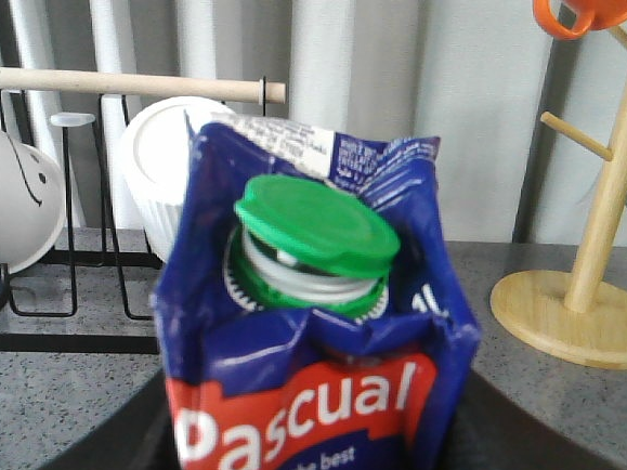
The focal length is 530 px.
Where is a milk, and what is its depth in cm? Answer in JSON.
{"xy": [310, 368], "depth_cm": 7.5}
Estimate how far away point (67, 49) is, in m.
0.480
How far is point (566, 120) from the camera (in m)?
0.492
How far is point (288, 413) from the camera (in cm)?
7.5
